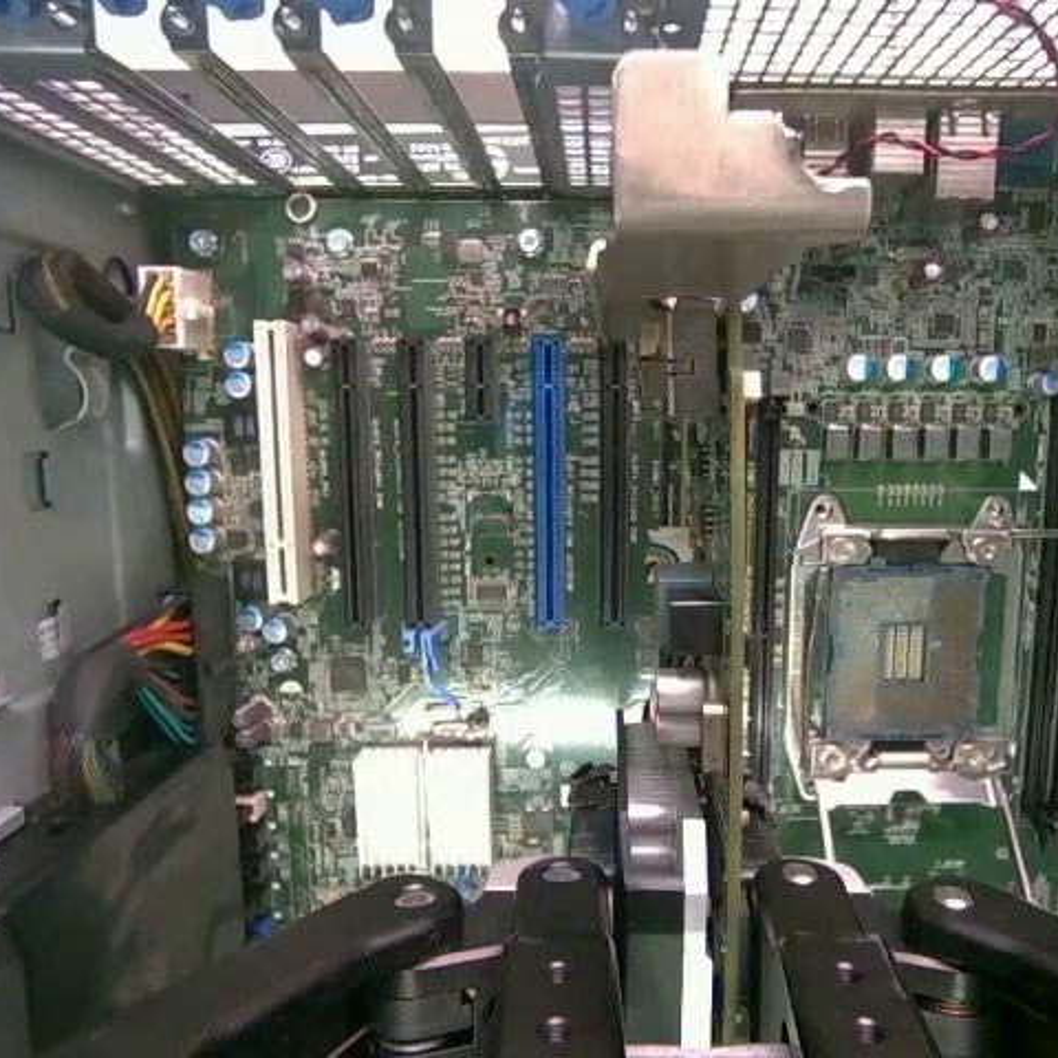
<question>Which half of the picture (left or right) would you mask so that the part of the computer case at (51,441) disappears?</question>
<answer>left</answer>
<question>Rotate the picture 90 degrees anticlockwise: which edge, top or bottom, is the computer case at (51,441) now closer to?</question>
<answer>bottom</answer>
